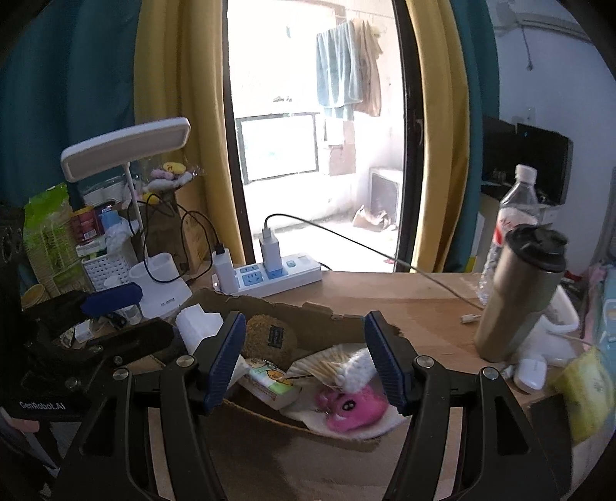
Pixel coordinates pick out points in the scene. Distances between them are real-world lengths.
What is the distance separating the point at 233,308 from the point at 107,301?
171 mm

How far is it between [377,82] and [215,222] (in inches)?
52.21

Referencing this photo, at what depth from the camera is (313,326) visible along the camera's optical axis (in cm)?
26.0

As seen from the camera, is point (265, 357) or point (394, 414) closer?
point (394, 414)

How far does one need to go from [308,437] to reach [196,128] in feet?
1.888

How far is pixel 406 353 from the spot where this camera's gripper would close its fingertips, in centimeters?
6.2

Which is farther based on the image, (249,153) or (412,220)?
(249,153)

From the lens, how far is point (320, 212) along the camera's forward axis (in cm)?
231.1

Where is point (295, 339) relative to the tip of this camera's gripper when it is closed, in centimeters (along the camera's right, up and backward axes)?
(-1.2, -6.7, -13.9)

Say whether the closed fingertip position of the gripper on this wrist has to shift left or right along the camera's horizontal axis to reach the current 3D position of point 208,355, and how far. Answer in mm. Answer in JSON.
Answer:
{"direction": "left", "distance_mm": 38}

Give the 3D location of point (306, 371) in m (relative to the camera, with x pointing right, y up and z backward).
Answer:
(0.001, -0.112, -0.204)

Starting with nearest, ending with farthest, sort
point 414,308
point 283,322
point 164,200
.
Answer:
point 283,322 → point 414,308 → point 164,200

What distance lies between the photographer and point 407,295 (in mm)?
359

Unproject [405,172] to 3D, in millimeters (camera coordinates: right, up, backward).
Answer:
(487, 384, -1024)

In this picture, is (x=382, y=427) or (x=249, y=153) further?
(x=249, y=153)

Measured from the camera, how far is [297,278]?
1.311 feet

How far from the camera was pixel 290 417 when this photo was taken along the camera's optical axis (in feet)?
0.609

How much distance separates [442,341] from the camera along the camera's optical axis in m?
0.266

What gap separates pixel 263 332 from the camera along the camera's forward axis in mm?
245

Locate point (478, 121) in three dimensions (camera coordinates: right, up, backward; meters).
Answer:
(0.683, 0.511, -0.637)

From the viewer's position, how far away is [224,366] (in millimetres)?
83

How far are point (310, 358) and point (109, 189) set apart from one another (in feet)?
2.004

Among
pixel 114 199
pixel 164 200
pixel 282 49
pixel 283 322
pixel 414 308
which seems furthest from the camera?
pixel 282 49

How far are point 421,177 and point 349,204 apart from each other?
1.290 m

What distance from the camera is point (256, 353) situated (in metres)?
0.235

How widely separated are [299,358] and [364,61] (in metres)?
1.597

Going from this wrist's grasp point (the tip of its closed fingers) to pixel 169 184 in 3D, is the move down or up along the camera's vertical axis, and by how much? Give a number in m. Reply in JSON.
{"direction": "up", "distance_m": 0.174}
